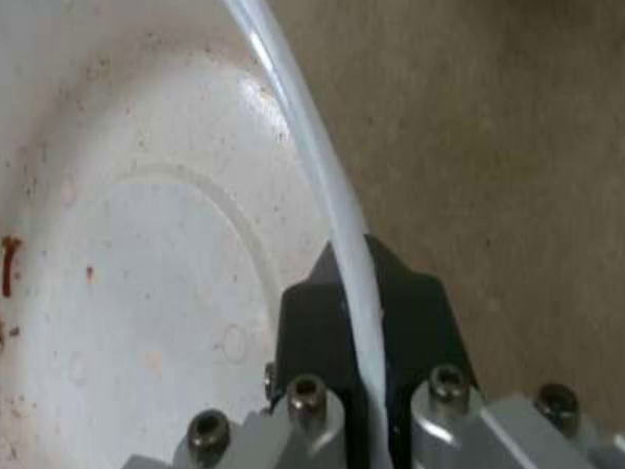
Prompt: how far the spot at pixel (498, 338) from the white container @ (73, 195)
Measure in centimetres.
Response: That's roughly 56.9 cm.

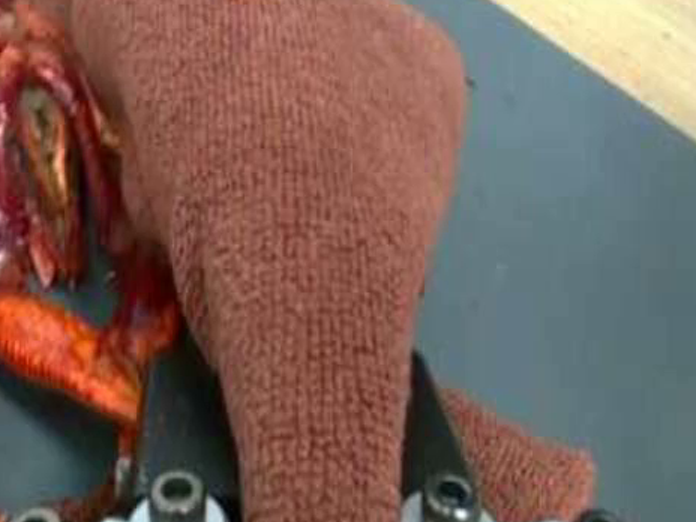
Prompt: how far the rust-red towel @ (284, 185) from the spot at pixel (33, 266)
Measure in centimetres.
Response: That's roughly 7.2 cm.

